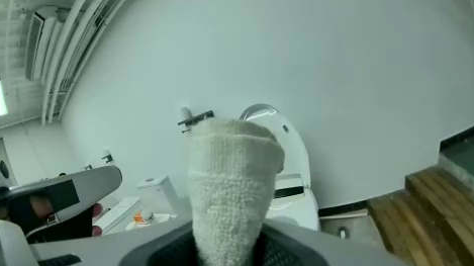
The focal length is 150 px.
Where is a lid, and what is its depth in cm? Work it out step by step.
Position in the image: (266, 115)
Endpoints: (255, 105), (310, 181)
Size in the image = sqrt((310 - 255)^2 + (181 - 105)^2) = 94 px
True size: about 53.6 cm
Depth = focal length * true size / size in the image = 150 * 53.6 / 94 = 85.5 cm
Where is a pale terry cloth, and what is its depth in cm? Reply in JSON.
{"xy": [237, 159], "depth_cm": 6.8}
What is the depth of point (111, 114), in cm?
166.4
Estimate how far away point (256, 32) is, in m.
0.858
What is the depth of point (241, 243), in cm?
7.0
